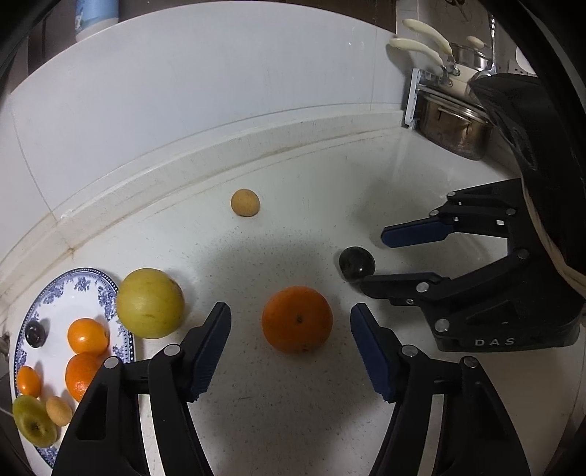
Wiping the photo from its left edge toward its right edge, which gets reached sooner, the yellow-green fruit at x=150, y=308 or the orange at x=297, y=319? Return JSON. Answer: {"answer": "the yellow-green fruit"}
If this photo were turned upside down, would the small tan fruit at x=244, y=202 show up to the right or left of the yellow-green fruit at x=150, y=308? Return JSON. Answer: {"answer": "left"}
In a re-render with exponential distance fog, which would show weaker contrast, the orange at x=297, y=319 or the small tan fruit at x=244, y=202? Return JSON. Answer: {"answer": "the small tan fruit"}
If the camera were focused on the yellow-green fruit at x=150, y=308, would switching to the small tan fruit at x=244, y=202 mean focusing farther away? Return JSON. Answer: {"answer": "yes"}
